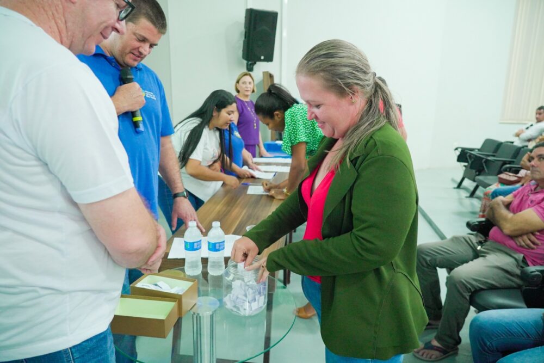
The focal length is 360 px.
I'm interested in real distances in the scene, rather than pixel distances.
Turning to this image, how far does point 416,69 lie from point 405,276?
6.32m

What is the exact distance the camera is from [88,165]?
578 millimetres

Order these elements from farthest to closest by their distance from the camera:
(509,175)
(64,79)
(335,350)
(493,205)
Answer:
(509,175) → (493,205) → (335,350) → (64,79)

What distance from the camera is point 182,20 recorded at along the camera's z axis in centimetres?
574

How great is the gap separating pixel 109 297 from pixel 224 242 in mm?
780

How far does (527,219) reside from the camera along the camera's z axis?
1887mm

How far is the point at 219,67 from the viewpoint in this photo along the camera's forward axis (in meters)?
5.89

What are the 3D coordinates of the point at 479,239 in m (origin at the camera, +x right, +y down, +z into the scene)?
(1.28, 0.36, 2.22)

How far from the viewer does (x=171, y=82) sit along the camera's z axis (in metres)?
5.98

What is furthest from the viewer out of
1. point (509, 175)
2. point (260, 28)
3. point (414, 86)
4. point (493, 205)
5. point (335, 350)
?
point (414, 86)

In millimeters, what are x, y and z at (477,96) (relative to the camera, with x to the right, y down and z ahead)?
(3886, -1606, 6832)

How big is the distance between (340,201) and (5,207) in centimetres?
72

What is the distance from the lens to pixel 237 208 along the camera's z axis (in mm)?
2199

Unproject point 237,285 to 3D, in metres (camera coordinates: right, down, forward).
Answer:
(-0.12, 0.37, 1.29)

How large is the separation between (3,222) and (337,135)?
82cm

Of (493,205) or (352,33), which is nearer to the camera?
(493,205)

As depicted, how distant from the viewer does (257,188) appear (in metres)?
2.67

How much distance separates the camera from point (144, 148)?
1529mm

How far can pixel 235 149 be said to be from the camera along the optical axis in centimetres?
291

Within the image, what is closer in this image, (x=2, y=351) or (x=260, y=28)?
(x=2, y=351)

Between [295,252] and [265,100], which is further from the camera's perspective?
[265,100]

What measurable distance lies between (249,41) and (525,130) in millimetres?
4625

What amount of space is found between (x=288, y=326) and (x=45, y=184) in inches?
35.0
